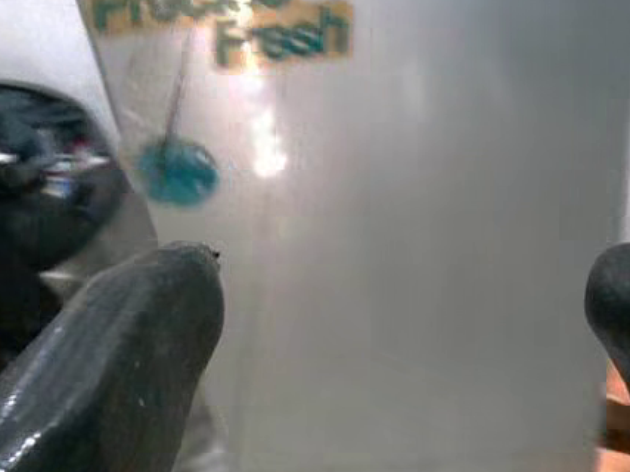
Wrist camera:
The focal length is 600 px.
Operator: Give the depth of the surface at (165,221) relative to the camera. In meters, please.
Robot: approx. 0.515 m
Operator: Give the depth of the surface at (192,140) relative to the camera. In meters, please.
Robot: approx. 0.479 m
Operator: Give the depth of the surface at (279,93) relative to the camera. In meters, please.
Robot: approx. 0.453 m
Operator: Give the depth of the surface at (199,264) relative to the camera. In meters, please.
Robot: approx. 0.094 m
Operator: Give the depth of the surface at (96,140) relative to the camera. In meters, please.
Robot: approx. 1.209 m
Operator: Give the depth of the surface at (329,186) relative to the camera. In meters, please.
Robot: approx. 0.489 m
